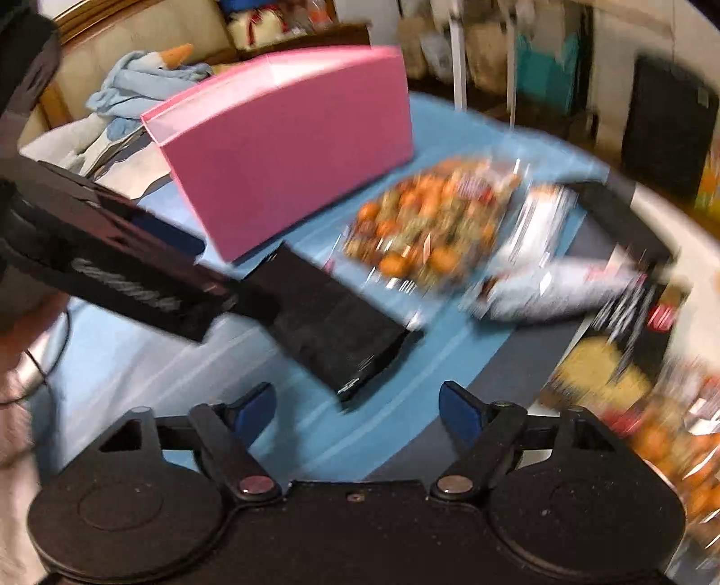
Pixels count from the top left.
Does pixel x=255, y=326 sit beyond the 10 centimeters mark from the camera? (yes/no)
yes
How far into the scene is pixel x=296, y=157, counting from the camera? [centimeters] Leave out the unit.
22.6
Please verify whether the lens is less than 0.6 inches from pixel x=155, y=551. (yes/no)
no
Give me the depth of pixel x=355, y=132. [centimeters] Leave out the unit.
24.1
